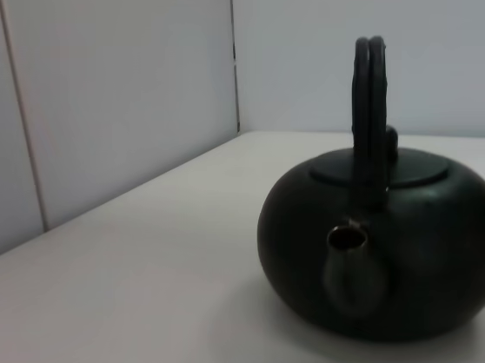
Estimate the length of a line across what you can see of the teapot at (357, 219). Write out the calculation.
Actual size: about 11.7 cm
Endpoints: (270, 283), (444, 157)
Size in pixels = sqrt((444 - 270)^2 + (283 - 157)^2) = 215 px
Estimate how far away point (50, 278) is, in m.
0.398
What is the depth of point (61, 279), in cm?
39.4
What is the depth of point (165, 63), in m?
0.630
